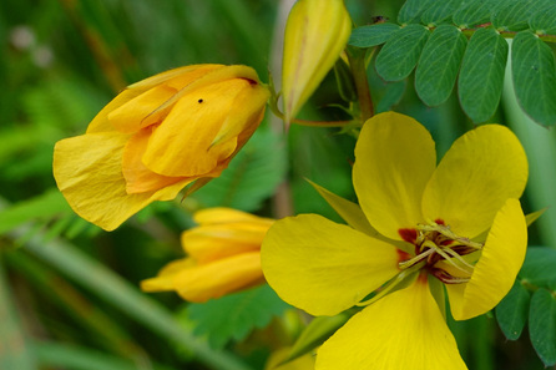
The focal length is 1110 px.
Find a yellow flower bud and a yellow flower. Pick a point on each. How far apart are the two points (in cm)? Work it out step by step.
Yellow flower bud: at (157, 140), depth ~ 10.8 cm
Yellow flower: at (419, 262), depth ~ 12.1 cm
Difference in the image plane ~ 2.8 cm
Depth difference = 12.1 - 10.8 = 1.3 cm
Total distance = sqrt(difference in the image plane**2 + depth difference**2) = sqrt(2.8**2 + 1.3**2) = 3.1 cm
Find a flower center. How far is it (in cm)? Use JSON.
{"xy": [440, 252], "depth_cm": 11.7}
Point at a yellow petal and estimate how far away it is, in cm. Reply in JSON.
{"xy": [398, 369], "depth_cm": 11.3}
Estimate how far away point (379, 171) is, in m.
0.116
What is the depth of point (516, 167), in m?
0.116
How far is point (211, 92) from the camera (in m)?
0.110
